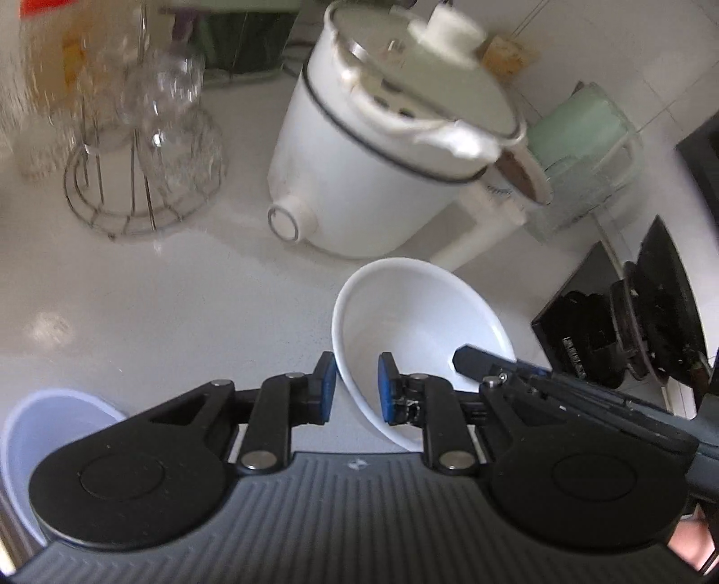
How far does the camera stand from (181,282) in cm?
24.7

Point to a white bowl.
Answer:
[417, 324]

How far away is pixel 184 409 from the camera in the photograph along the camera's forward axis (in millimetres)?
79

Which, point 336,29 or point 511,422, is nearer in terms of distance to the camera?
point 511,422

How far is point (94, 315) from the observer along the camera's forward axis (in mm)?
202

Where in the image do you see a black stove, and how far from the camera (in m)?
[629,324], 0.419 m

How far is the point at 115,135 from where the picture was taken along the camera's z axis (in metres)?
0.258

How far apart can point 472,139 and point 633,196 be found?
76.4 cm

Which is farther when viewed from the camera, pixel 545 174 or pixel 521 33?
pixel 521 33

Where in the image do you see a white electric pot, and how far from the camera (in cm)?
(382, 148), 19.8 cm

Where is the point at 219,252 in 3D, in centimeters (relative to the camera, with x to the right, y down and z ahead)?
(-12.0, -2.6, 27.1)

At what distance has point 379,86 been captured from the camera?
0.554 ft

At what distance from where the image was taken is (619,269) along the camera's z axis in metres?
0.659

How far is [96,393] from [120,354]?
37 mm

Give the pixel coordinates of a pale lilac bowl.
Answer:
(49, 431)

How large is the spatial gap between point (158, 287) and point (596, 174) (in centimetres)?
57.2

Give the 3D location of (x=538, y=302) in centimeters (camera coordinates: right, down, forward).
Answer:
(26.0, 2.8, 43.8)

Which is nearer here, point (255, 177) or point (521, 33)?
point (255, 177)

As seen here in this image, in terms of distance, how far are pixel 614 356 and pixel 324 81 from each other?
1.927 feet

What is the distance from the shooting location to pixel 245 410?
9.1cm

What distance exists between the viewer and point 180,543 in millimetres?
34
